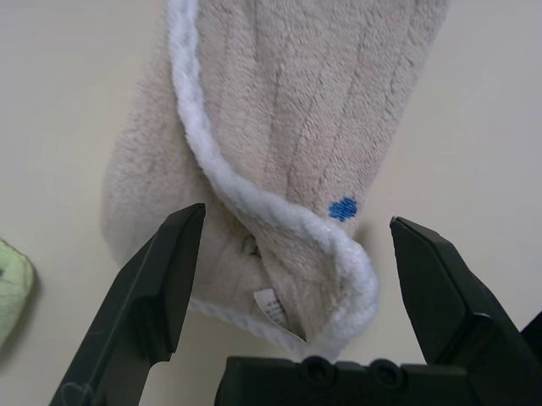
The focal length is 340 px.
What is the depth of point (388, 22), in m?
0.127
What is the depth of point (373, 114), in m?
0.140
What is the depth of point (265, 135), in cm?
15.2
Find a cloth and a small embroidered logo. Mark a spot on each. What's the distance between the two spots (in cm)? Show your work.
Cloth: at (268, 106), depth: about 14.7 cm
Small embroidered logo: at (343, 209), depth: about 15.5 cm
Gap across the image: about 5.7 cm
Depth gap = 15.5 - 14.7 = 0.8 cm
Distance = sqrt(gap across the image^2 + depth gap^2) = sqrt(5.7^2 + 0.8^2) = 5.8 cm
